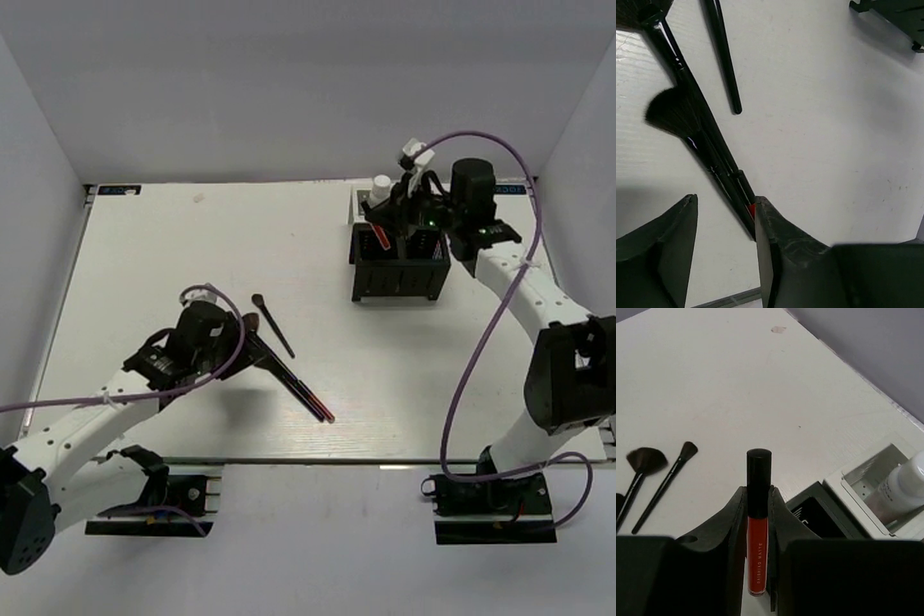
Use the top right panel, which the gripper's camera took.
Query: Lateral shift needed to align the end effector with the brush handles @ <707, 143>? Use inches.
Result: Left 0.7 inches.
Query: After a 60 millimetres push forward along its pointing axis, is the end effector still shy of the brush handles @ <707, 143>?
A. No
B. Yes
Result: B
